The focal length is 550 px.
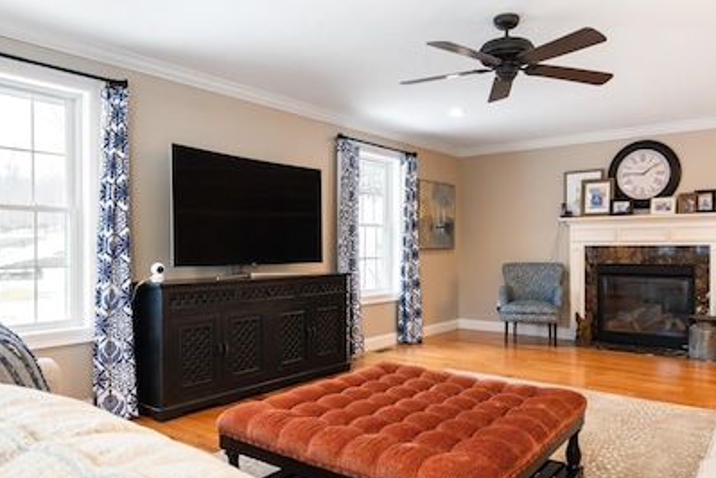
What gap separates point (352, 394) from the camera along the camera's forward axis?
257 centimetres

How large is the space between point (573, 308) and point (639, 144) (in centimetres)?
200

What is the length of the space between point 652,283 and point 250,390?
4475 mm

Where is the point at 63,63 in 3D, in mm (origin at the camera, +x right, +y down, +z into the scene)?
(-1879, -1116, 3761)

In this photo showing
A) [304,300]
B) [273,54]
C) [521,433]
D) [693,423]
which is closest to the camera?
[521,433]

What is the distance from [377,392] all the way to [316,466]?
644mm

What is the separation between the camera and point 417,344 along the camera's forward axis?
633 centimetres

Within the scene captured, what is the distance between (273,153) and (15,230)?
211 cm

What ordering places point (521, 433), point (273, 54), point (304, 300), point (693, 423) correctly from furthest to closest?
point (304, 300), point (273, 54), point (693, 423), point (521, 433)

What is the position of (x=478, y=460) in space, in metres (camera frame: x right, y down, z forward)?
(0.41, 0.76, 1.82)

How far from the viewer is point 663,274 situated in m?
5.79

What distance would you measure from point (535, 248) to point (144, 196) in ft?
15.3

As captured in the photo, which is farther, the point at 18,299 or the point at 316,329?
the point at 316,329

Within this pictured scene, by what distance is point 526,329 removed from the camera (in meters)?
6.86

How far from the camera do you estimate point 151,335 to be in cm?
382

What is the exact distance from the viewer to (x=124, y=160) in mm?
3862

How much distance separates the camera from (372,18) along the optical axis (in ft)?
10.9

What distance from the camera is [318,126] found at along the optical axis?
18.1 ft

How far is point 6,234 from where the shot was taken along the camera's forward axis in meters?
3.61

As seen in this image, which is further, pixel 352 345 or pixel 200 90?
pixel 352 345

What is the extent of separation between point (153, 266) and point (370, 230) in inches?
114

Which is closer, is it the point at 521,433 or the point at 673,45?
the point at 521,433

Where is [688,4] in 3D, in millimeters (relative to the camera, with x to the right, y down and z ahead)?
(1840, -1299, 3000)
